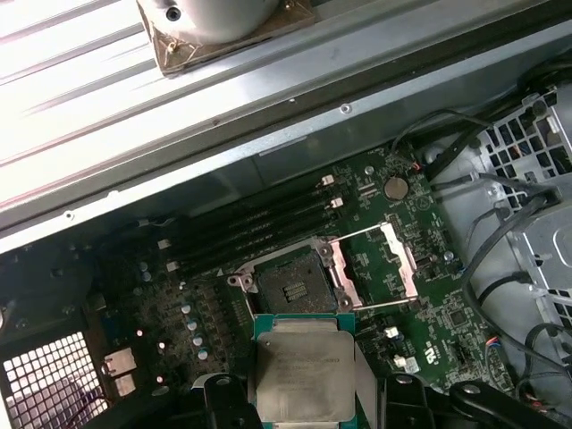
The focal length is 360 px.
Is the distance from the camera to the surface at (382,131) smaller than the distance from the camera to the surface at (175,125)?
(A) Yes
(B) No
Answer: A
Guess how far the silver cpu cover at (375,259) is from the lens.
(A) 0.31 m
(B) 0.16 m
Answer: A
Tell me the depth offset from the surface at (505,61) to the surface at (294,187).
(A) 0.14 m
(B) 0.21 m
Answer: A
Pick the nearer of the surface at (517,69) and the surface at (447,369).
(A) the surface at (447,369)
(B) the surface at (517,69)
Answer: B
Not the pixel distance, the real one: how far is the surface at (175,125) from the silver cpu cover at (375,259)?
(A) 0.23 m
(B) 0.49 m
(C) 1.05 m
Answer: A
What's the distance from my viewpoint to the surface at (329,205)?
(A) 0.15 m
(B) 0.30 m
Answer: B
